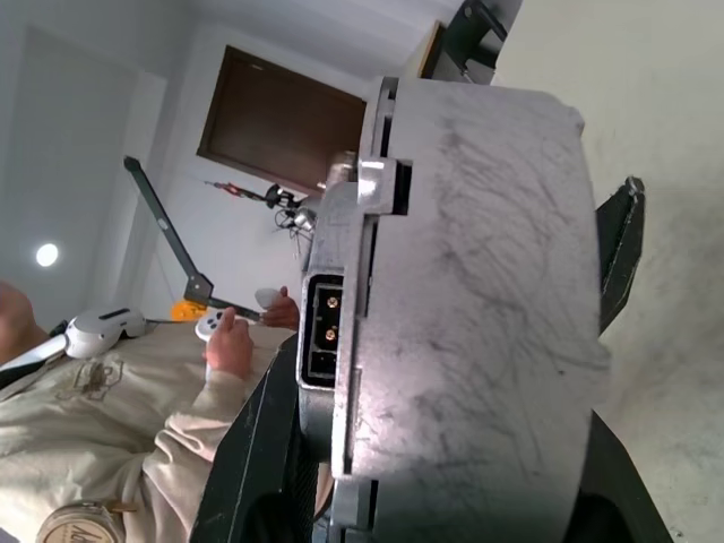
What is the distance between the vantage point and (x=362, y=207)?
60 mm

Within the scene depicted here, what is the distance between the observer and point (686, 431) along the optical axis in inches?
6.85

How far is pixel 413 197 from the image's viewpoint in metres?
0.060

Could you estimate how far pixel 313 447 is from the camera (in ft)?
0.227

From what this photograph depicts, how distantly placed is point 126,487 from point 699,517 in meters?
0.568

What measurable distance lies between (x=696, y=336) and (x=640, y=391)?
3.4 cm

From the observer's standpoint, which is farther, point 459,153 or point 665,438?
point 665,438

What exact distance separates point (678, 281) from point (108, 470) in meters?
0.643

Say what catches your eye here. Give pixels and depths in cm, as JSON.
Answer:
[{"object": "motor housing", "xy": [475, 307], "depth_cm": 5.7}]

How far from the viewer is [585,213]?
0.188ft

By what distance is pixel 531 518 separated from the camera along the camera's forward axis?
0.056m

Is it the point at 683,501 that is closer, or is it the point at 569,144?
the point at 569,144

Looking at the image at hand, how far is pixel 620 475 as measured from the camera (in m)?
0.064

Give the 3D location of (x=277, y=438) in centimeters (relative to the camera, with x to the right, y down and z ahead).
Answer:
(-1.2, 2.5, 6.6)

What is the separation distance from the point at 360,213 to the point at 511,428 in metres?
0.034

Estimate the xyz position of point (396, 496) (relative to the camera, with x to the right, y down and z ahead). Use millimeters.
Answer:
(5, 29, 58)

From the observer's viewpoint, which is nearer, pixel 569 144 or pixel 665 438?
pixel 569 144

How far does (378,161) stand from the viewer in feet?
0.201
